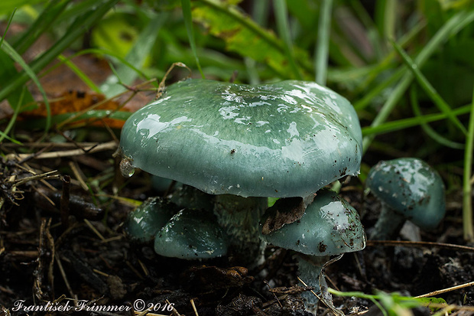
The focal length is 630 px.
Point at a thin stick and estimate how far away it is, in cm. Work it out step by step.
Pixel: (68, 151)
Edges: (8, 158), (116, 146)
Size in the image = sqrt((116 - 8)**2 + (158 - 146)**2) = 109 px
Actual size ~ 3.3 cm
Depth = focal length * actual size / size in the image = 630 * 3.3 / 109 = 19.1 cm
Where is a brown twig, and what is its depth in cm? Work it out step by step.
Pixel: (65, 201)
Edges: (64, 229), (66, 175)
Size in the image = sqrt((66 - 64)**2 + (229 - 175)**2) = 54 px
Actual size ~ 1.4 cm
Depth = focal length * actual size / size in the image = 630 * 1.4 / 54 = 16.3 cm
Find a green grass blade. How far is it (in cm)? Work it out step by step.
Pixel: (409, 122)
Edges: (362, 132), (470, 109)
Size in the image = sqrt((470 - 362)**2 + (132 - 109)**2) = 110 px
Actual size ~ 3.3 cm
Depth = focal length * actual size / size in the image = 630 * 3.3 / 110 = 18.9 cm
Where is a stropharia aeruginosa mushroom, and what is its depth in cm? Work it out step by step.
Pixel: (244, 144)
Edges: (120, 144), (358, 144)
Size in the image = 358 - 120 = 238 px
Actual size ~ 5.2 cm
Depth = focal length * actual size / size in the image = 630 * 5.2 / 238 = 13.8 cm
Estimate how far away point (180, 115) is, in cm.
14.0
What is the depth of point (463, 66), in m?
0.236
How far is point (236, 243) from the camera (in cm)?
15.8
